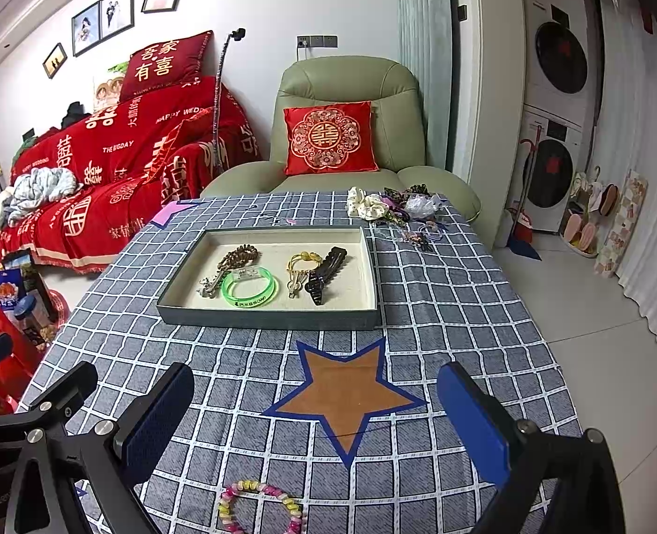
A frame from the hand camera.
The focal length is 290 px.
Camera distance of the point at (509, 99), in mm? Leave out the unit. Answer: 990
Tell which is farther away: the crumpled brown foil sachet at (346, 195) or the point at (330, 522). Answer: Not visible.
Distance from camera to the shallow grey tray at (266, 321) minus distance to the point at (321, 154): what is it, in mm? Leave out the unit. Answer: -841
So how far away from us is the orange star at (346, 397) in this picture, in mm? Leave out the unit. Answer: 276
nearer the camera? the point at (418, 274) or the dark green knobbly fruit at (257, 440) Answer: No dark green knobbly fruit in this image.
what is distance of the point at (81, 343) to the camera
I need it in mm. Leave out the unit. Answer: 309
